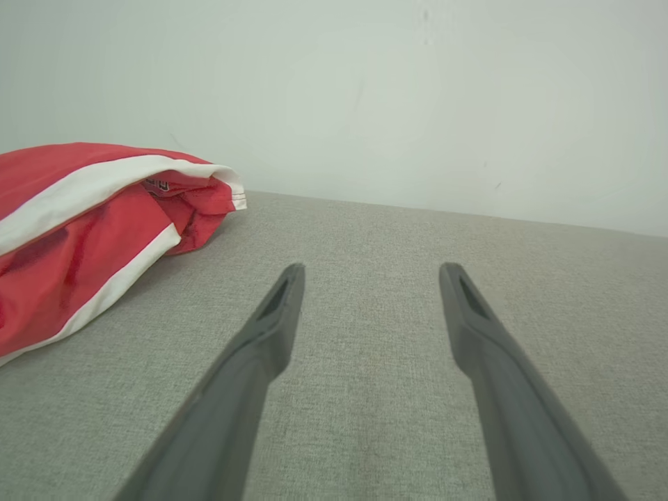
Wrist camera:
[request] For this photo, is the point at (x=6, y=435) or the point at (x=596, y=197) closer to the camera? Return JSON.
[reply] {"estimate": "point at (x=6, y=435)"}
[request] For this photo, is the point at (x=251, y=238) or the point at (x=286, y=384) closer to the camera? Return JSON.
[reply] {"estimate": "point at (x=286, y=384)"}
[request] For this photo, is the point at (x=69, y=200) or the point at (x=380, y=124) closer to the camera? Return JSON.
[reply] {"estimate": "point at (x=69, y=200)"}
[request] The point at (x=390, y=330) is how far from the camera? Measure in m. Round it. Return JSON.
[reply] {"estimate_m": 0.26}
